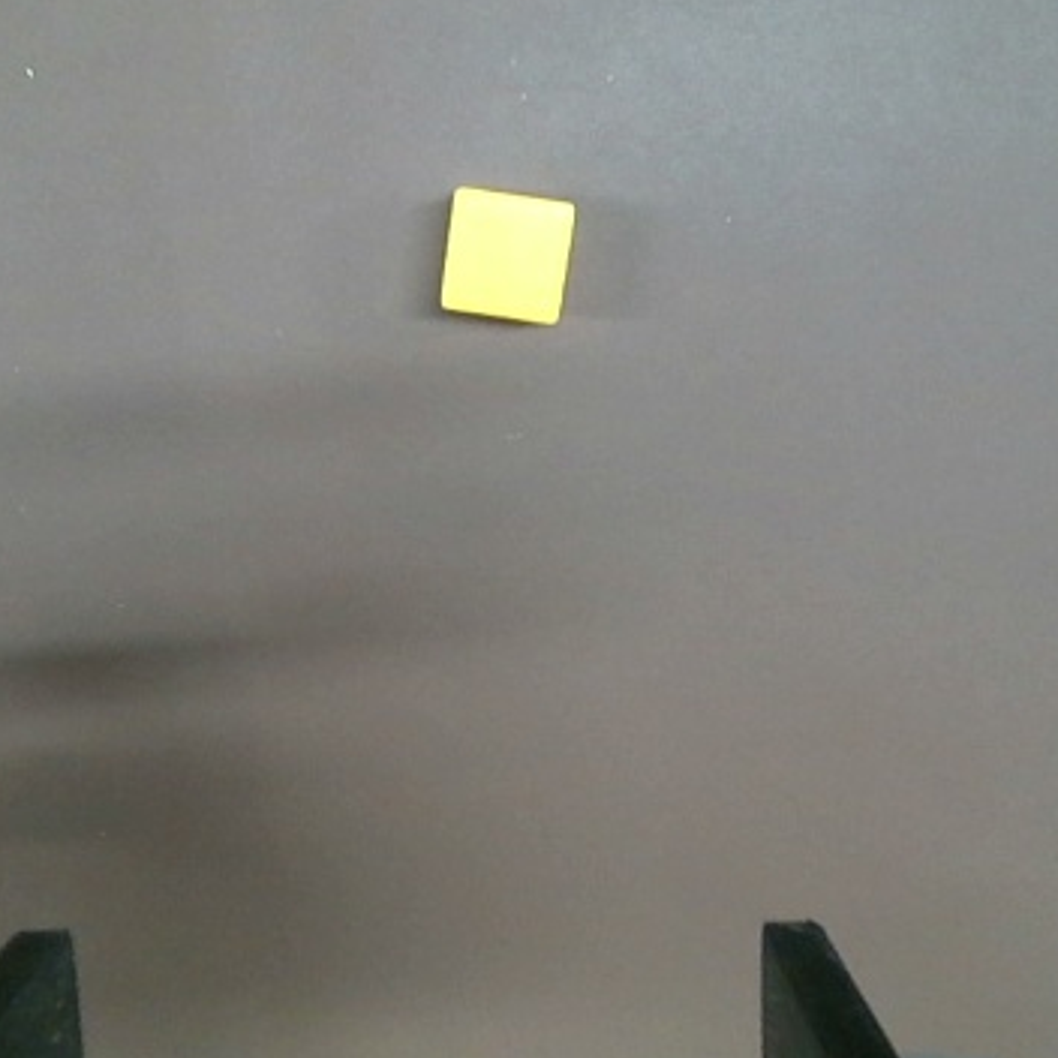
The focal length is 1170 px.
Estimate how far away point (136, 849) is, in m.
0.60
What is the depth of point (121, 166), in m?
0.52
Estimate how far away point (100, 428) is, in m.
0.55
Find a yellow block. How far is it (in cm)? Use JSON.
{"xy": [506, 256], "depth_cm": 49.1}
